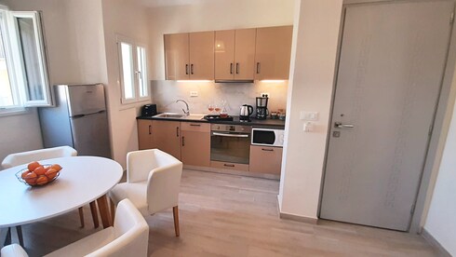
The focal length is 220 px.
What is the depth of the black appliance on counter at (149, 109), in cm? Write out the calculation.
Edges: (140, 111), (157, 111)
Actual size ~ 30.1 cm
Apparent size = 157 - 140 = 17 px
Distance = focal length * actual size / apparent size = 220 * 30.1 / 17 = 389.5 cm
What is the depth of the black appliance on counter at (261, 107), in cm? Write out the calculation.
Edges: (262, 96), (261, 119)
Actual size ~ 36.3 cm
Apparent size = sqrt((262 - 261)**2 + (119 - 96)**2) = 23 px
Distance = focal length * actual size / apparent size = 220 * 36.3 / 23 = 347.2 cm
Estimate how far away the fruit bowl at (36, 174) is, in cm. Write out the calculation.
Edges: (17, 172), (58, 177)
Actual size ~ 29.2 cm
Apparent size = sqrt((58 - 17)**2 + (177 - 172)**2) = 41 px
Distance = focal length * actual size / apparent size = 220 * 29.2 / 41 = 156.7 cm
